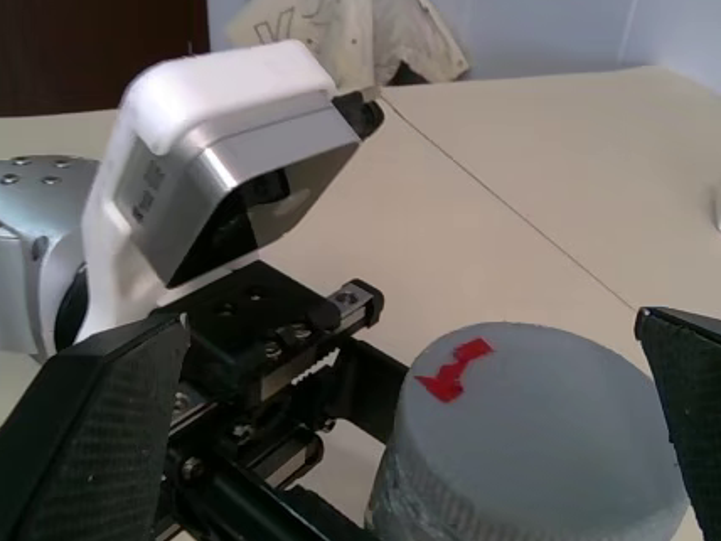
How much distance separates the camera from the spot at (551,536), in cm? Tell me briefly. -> Somewhere near 9.9 cm.
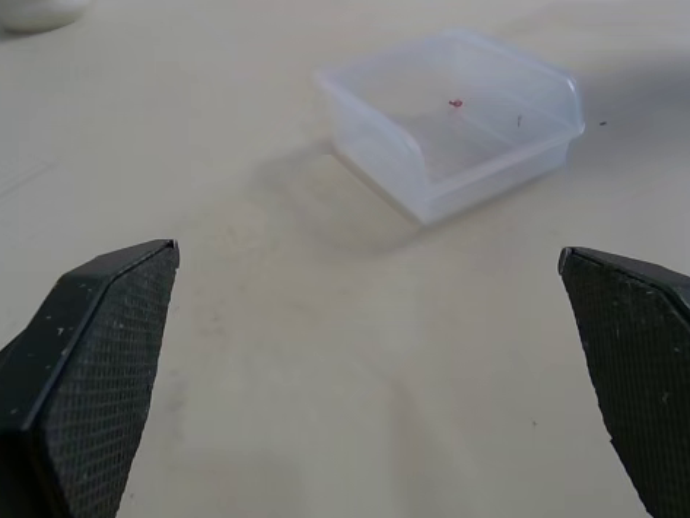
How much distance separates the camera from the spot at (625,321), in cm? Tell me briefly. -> Somewhere near 8.4 cm.
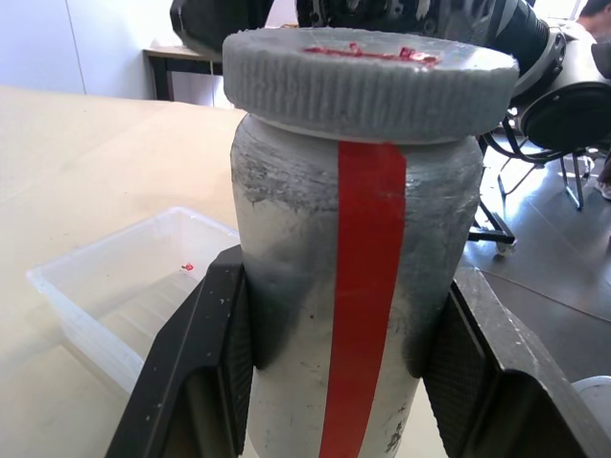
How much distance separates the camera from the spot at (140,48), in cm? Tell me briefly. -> Somewhere near 103.8 cm.
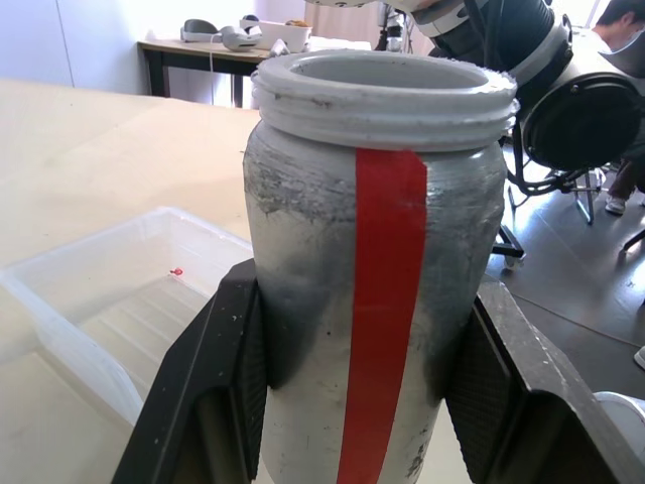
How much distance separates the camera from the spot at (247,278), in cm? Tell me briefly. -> Somewhere near 7.7 cm.
